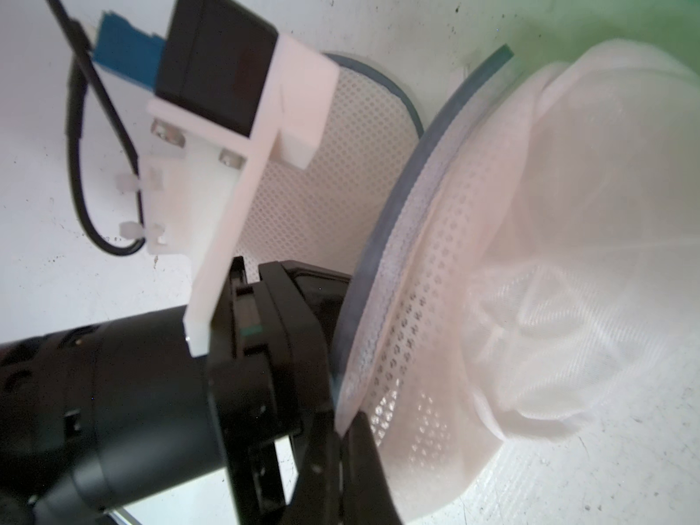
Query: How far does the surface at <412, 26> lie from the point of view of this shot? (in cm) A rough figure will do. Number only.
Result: 17
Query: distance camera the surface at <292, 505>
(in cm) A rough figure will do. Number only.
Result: 6
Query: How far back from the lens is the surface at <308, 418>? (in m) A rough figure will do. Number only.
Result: 0.08
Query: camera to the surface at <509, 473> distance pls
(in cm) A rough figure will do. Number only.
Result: 18
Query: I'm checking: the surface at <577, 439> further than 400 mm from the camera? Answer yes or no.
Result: No.
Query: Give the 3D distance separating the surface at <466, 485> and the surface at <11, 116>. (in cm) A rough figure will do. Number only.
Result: 47
